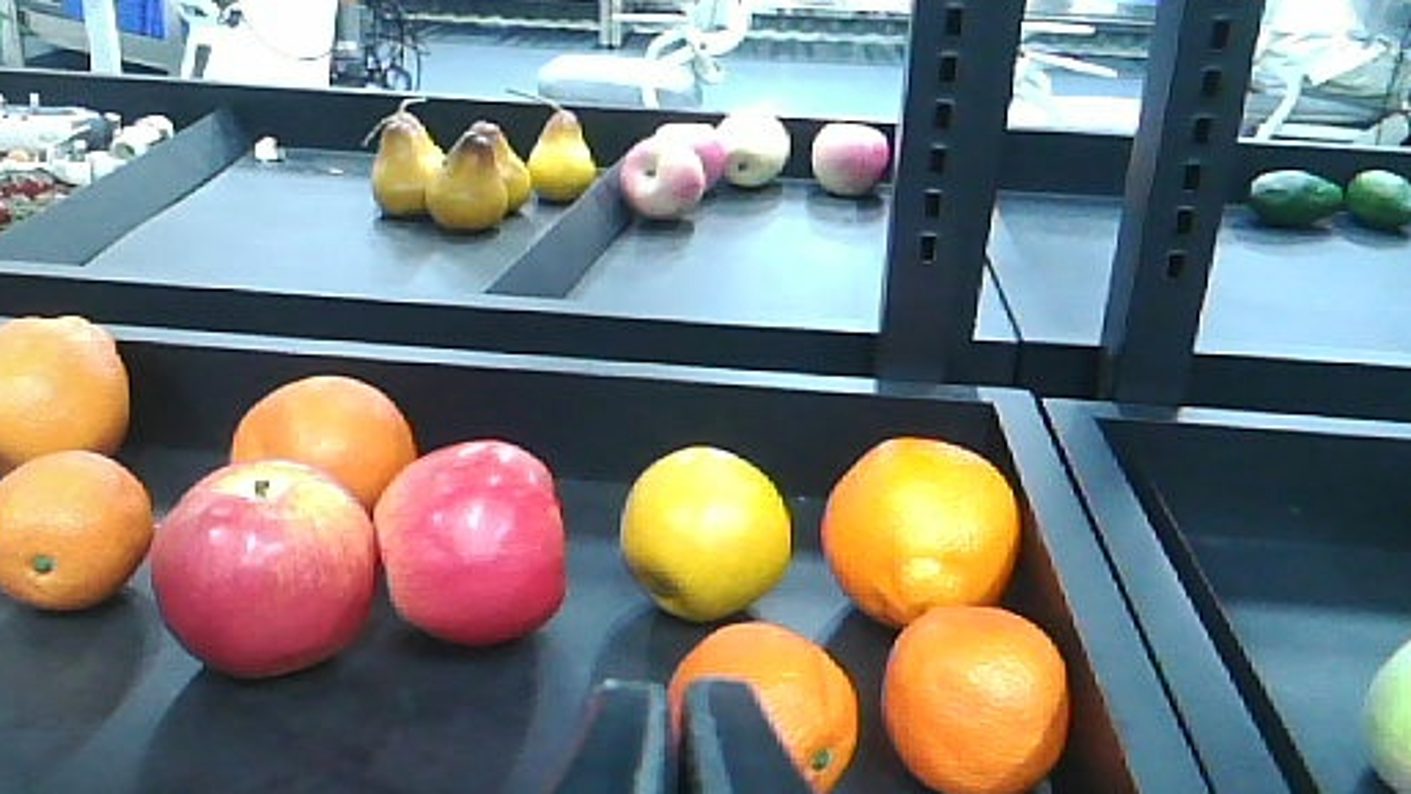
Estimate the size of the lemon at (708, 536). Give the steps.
Real span ~ 8.3 cm
Edge pixels: (653, 462), (757, 601)
Apparent span = sqrt((757 - 653)**2 + (601 - 462)**2) = 174 px
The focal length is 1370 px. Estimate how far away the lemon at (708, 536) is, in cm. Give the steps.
Distance from the camera = focal length * real span / apparent span = 1370 * 8.3 / 174 = 65.4 cm
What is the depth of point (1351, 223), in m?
1.443
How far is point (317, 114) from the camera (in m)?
1.551
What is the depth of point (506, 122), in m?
1.524
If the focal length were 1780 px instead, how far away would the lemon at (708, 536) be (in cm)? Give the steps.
Distance from the camera = focal length * real span / apparent span = 1780 * 8.3 / 174 = 84.9 cm
